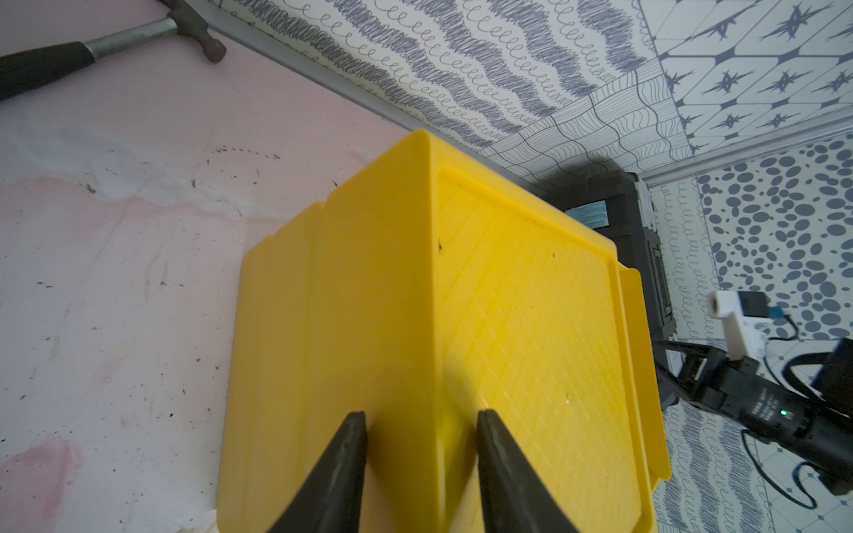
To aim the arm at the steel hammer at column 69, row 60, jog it 23.4cm to the left and 11.1cm up.
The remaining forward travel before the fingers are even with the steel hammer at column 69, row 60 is 17.0cm.
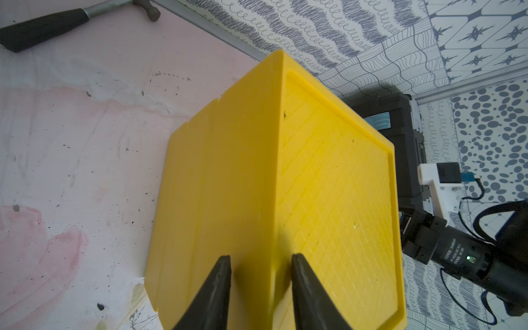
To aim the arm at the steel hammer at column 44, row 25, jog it 22.9cm to the left and 12.1cm up.
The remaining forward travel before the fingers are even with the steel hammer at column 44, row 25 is 17.2cm.
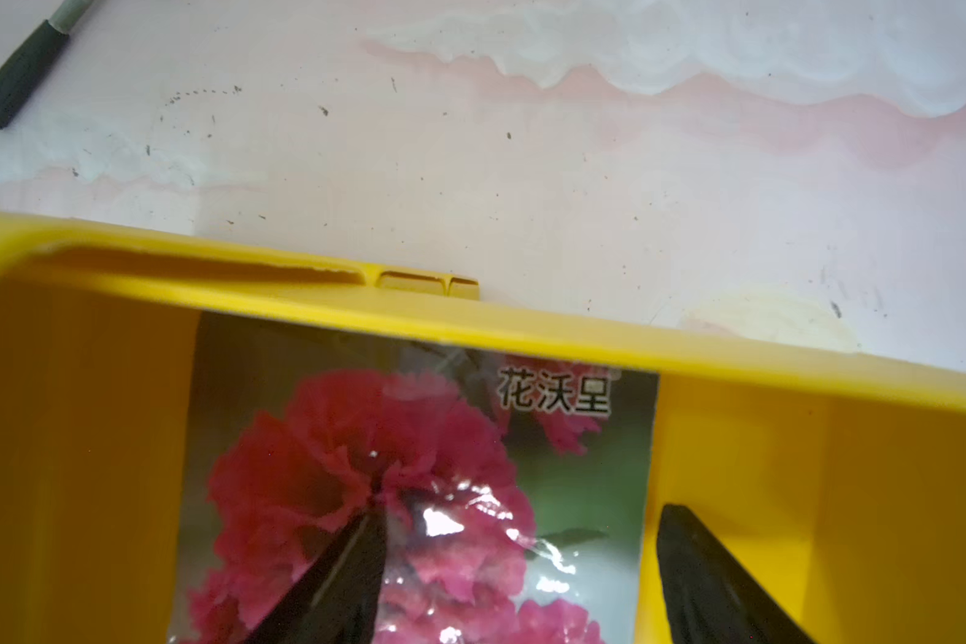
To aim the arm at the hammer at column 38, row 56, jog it 32.4cm to the left and 9.9cm up.
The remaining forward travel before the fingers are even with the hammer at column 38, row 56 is 24.8cm.
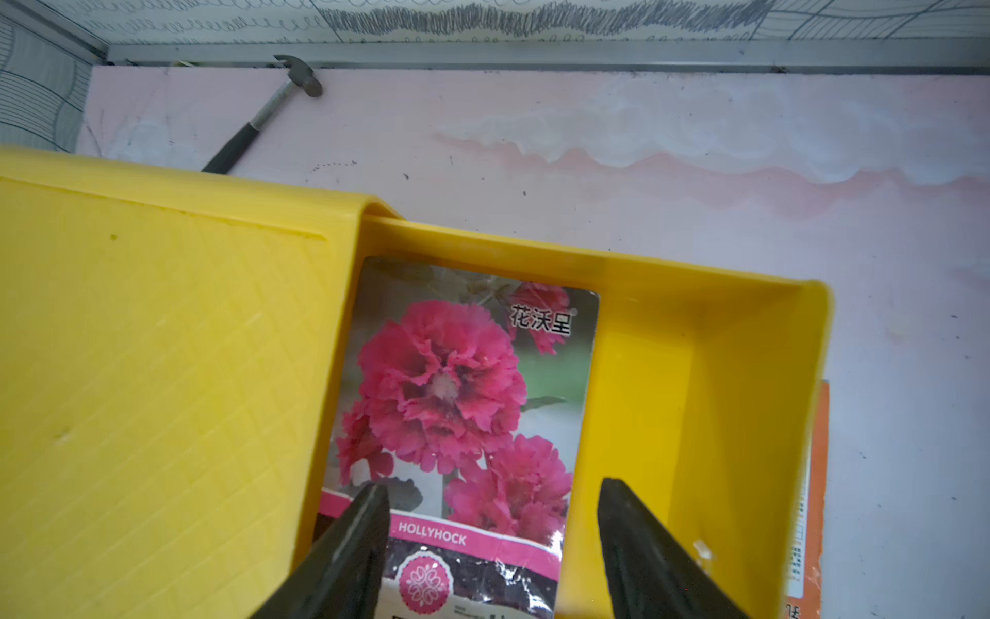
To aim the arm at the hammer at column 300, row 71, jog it 20.5cm to the left and 12.9cm up.
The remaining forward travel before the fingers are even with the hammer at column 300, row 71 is 36.7cm.
